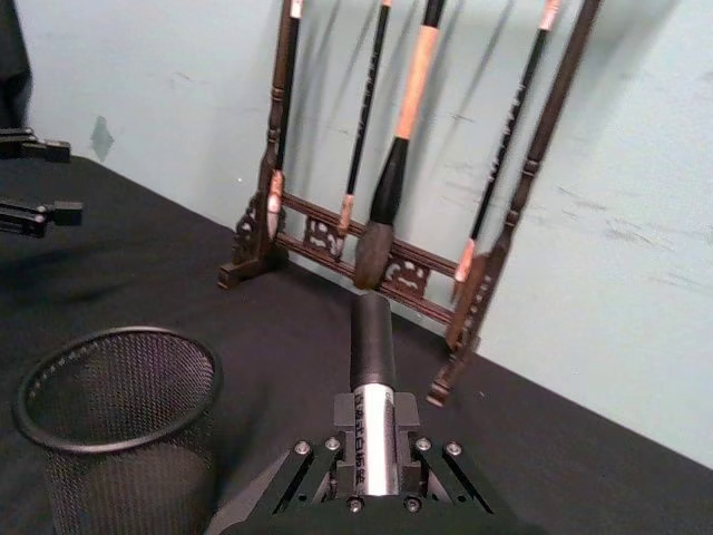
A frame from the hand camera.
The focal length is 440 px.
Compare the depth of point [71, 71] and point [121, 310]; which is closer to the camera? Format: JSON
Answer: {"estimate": "point [121, 310]"}
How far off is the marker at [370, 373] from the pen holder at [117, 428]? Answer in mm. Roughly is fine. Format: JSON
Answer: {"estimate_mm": 172}
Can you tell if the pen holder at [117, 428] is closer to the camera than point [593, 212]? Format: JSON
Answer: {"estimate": true}
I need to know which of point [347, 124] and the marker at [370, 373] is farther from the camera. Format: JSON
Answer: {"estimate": "point [347, 124]"}
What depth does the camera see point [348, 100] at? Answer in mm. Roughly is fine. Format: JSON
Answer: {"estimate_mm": 456}
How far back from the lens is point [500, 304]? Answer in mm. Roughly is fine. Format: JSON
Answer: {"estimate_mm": 422}
